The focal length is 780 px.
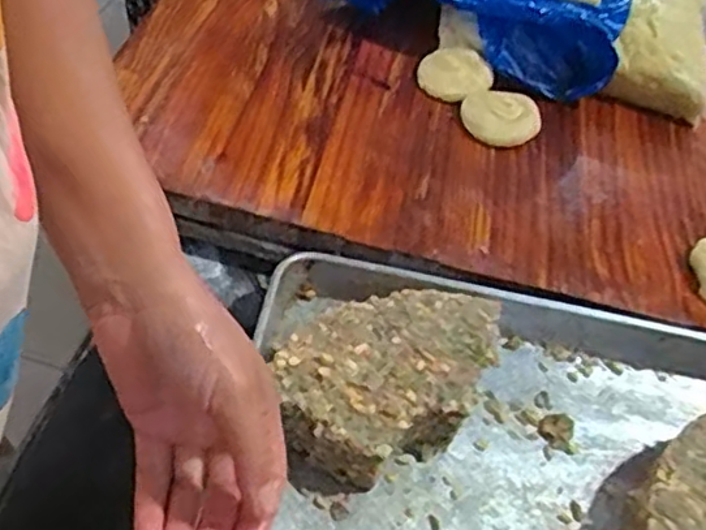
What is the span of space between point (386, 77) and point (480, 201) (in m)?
0.201

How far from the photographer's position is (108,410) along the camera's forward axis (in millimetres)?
580

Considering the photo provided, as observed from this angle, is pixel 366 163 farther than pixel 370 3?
No

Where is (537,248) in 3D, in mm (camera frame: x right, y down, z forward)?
(165, -17, 736)

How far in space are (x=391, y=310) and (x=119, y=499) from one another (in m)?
0.246

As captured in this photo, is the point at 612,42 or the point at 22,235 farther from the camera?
the point at 612,42

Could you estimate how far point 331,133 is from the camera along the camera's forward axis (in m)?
0.796

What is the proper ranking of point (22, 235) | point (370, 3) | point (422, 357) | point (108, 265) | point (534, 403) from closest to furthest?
point (22, 235) → point (108, 265) → point (422, 357) → point (534, 403) → point (370, 3)

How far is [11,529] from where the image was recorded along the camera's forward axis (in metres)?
0.518

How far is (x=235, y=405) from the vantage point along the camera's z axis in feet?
1.169

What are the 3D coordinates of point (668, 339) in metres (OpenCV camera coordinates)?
(0.261, 0.060, 0.694)

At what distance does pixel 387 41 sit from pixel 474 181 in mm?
275

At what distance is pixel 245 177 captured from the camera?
0.727 m

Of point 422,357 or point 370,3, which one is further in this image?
point 370,3

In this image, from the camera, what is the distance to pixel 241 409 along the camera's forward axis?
1.172 ft

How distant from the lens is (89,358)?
24.62 inches

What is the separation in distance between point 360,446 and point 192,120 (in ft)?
1.286

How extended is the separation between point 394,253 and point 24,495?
0.359 meters

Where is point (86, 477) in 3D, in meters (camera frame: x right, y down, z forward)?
(-0.190, 0.151, 0.547)

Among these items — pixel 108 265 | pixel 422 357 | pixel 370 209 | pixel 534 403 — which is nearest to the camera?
pixel 108 265

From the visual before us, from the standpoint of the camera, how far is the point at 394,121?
32.65 inches

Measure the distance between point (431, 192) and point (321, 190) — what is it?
0.108 meters

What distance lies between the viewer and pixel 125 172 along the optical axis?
1.198ft
